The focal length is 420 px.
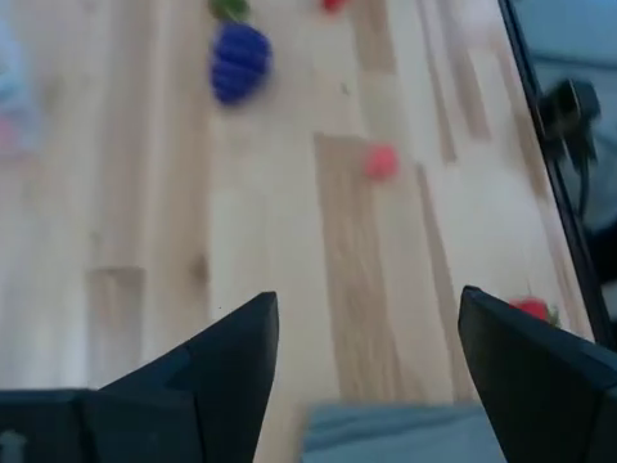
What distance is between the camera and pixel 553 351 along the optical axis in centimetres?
6.7

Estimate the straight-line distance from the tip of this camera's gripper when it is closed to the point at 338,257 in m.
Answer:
0.225

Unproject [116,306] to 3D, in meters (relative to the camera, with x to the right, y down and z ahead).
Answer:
(-0.132, 0.052, 0.291)

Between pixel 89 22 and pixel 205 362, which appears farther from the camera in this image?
pixel 89 22

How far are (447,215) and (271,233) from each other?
0.158 metres

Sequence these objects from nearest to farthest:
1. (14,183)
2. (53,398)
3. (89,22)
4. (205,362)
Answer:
(53,398) < (205,362) < (14,183) < (89,22)

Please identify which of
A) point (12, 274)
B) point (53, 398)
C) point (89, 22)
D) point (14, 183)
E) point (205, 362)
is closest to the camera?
point (53, 398)

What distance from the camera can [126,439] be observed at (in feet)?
0.141

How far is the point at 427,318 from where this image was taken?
0.329 m

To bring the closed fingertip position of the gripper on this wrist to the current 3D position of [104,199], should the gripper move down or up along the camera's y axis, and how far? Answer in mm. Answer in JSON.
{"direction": "up", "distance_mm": 43}

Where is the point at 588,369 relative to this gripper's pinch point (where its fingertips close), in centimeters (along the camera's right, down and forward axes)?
(2.7, 0.1, -4.8)

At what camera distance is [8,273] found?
0.285 metres

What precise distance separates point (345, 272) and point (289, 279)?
0.147 ft

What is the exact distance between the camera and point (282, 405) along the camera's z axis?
28.8 cm

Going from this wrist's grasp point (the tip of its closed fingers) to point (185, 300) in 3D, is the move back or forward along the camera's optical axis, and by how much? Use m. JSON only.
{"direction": "forward", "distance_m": 0.192}

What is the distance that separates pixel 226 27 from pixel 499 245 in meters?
0.298

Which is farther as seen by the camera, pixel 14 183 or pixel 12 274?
pixel 14 183

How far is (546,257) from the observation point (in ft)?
1.216

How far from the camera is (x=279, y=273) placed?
32.0 centimetres

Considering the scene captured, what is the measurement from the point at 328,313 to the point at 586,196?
0.923 ft

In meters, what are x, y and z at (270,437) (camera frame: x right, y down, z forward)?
(-0.025, 0.139, 0.280)

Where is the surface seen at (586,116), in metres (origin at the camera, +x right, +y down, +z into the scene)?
(0.257, -0.106, 0.369)

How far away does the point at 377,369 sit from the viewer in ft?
1.011

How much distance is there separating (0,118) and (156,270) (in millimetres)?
132

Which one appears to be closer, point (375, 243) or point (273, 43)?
point (375, 243)

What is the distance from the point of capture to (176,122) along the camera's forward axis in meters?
0.348

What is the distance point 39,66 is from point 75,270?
17.5 cm
